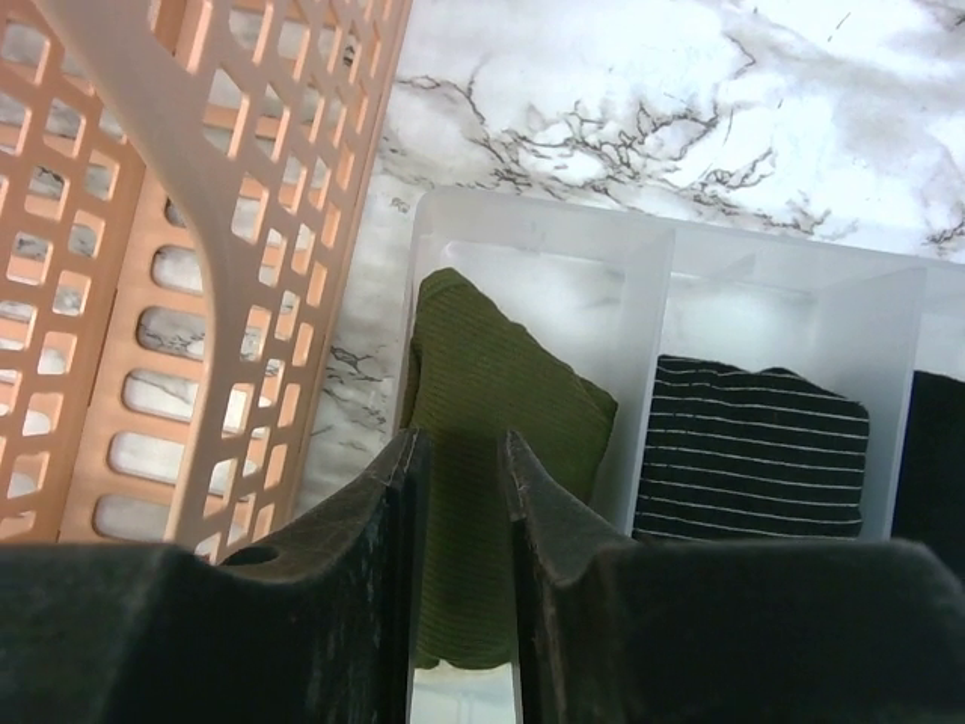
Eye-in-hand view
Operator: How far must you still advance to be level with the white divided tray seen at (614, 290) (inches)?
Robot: 3
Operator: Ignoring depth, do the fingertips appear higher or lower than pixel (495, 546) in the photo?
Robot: higher
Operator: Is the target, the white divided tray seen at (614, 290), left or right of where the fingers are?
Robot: right
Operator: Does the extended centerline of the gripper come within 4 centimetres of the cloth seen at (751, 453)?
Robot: no
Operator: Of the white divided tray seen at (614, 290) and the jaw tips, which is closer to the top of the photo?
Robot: the white divided tray seen at (614, 290)
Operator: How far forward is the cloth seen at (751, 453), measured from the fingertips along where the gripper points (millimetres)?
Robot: 7
